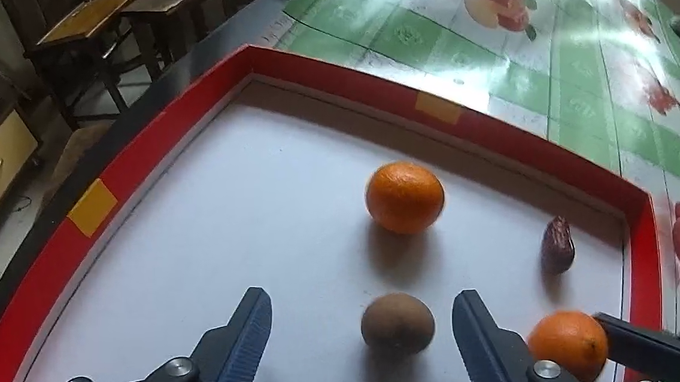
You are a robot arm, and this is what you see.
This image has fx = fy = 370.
[request] Is the brown round fruit located at (396,321)'s width under 13 mm?
1. No 2. Yes
[reply] 1. No
